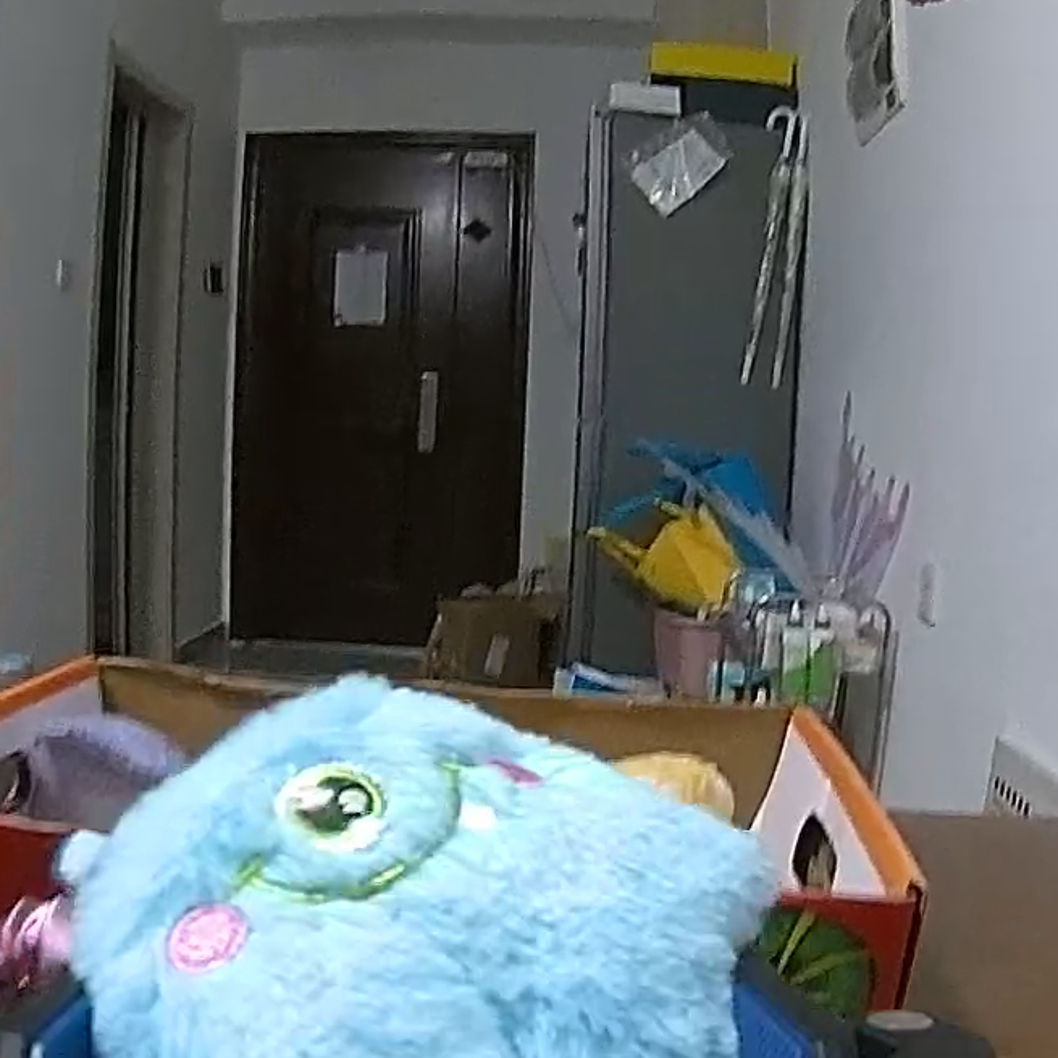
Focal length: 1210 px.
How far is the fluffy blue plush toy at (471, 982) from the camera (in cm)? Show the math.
True size ≈ 6.9 cm
Endpoints: (76, 982), (734, 982)
Size in the image = 734 − 76 = 658 px
Depth = focal length × true size ÷ size in the image = 1210 × 6.9 ÷ 658 = 12.7 cm
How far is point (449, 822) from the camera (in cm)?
12.9
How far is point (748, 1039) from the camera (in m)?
0.116
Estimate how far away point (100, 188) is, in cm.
331.8
